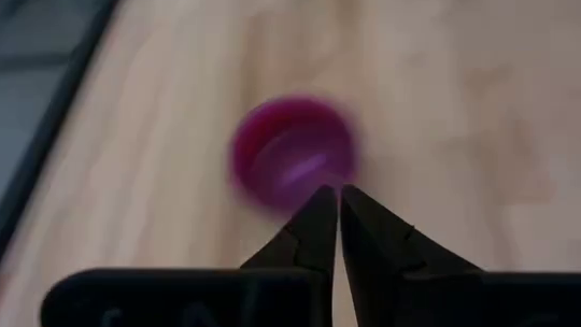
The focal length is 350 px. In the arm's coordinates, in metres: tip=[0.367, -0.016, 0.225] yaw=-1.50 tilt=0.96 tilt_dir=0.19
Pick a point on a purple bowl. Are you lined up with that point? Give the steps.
Purple bowl: pixel (293, 141)
Spot straight below the gripper: (369, 316)
Gap right in the image ≈ -0.060 m
Gap up in the image ≈ 0.154 m
Image right, in the arm's axes = (cos(yaw), sin(yaw)) = (cos(-1.50), sin(-1.50)) = (0.071, -0.997)
Image up, in the arm's axes = (-sin(yaw), cos(yaw)) = (0.997, 0.071)
Move = gap right · image right + gap up · image up = -0.060 · (0.071, -0.997) + 0.154 · (0.997, 0.071) = (0.149, 0.071) m
Target = tip + move = (0.367, -0.016) + (0.149, 0.071) = (0.516, 0.055) m
Length of the move = √(0.149² + 0.071²) = 0.165 m
Lined up (within 0.02 m)? 0.165 ≥ 0.02, so no
